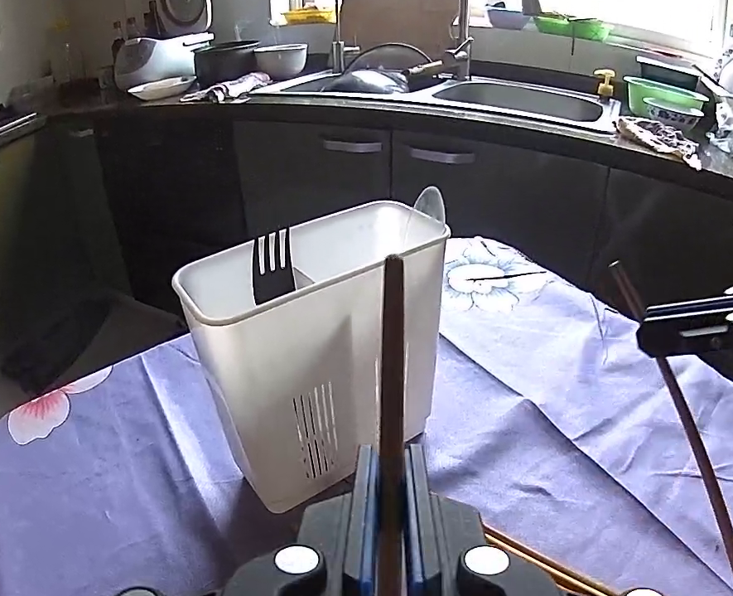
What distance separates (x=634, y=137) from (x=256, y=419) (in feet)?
2.620

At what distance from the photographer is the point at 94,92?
164.0cm

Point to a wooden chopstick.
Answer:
(389, 374)

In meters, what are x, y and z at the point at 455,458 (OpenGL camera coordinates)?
(0.062, -0.111, -0.337)

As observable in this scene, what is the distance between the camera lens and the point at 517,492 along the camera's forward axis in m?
0.310

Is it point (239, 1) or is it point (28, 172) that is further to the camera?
point (239, 1)

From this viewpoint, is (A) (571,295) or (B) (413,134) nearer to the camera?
(A) (571,295)

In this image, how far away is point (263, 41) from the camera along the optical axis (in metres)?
1.432

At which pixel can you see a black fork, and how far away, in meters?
(272, 268), 0.286 meters

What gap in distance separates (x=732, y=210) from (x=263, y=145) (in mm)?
949

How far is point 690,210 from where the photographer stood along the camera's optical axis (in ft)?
2.371

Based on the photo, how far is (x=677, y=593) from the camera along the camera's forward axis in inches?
9.03

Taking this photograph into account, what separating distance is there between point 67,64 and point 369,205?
2281 millimetres

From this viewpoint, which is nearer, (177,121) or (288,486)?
(288,486)

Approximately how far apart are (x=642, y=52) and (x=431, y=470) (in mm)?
1242

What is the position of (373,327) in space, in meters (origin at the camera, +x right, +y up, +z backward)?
(0.003, -0.015, -0.270)

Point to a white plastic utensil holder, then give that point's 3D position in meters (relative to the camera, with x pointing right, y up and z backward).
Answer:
[322, 358], at (-0.022, -0.030, -0.257)

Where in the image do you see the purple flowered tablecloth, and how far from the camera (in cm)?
[127, 457], 34.2 cm

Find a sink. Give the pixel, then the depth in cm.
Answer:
(517, 95), 116.0 cm

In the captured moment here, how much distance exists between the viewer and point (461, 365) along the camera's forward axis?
0.419 m

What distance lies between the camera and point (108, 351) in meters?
1.612

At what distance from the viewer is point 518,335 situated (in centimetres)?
45.2
